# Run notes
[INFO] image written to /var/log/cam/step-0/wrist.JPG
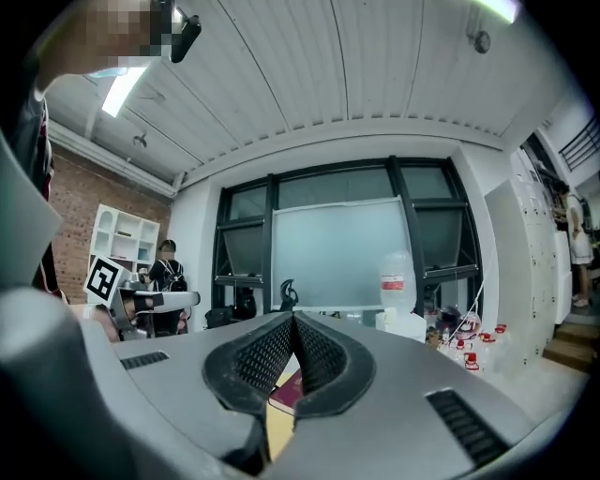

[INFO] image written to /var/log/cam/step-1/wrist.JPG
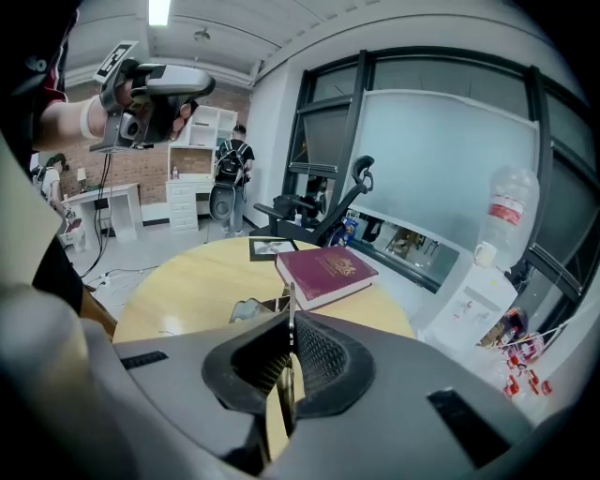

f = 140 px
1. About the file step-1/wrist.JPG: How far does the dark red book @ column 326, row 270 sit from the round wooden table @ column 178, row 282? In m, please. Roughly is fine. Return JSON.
{"result_m": 0.3}
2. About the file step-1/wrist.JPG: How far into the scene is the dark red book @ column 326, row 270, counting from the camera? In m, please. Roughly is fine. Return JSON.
{"result_m": 0.3}
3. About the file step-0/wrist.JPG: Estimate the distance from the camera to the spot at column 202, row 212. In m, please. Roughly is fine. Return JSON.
{"result_m": 1.8}
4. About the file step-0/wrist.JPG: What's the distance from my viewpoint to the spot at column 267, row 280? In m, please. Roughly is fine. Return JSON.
{"result_m": 1.6}
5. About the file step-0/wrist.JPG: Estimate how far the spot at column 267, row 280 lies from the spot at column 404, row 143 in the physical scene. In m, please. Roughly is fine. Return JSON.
{"result_m": 2.3}
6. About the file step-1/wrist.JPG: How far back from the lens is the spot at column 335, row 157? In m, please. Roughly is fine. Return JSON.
{"result_m": 1.5}
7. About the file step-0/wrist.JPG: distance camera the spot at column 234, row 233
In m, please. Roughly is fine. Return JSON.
{"result_m": 2.0}
